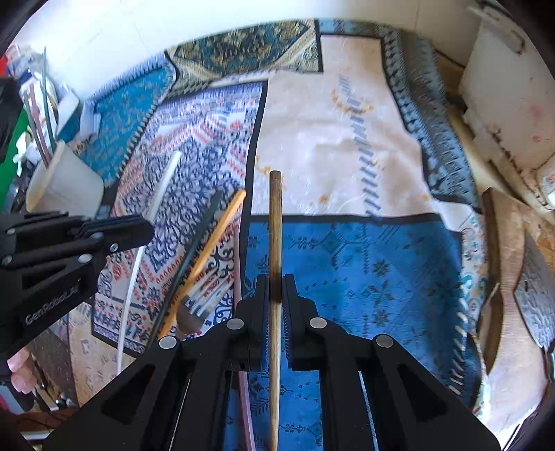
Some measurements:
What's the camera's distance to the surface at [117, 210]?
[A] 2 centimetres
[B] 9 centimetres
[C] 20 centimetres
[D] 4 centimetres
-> [C] 20 centimetres
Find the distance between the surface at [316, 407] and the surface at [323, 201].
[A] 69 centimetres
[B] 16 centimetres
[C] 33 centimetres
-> [B] 16 centimetres
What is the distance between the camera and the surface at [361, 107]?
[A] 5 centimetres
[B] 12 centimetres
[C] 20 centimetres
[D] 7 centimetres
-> [C] 20 centimetres
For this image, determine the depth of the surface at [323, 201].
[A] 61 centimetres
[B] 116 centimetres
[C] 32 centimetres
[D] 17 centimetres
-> [D] 17 centimetres
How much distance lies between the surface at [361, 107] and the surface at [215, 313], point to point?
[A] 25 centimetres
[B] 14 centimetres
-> [A] 25 centimetres
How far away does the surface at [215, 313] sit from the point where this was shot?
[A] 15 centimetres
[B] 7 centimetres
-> [A] 15 centimetres
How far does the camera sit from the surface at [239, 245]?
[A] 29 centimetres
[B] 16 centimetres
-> [B] 16 centimetres
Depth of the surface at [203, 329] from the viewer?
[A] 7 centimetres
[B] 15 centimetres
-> [B] 15 centimetres
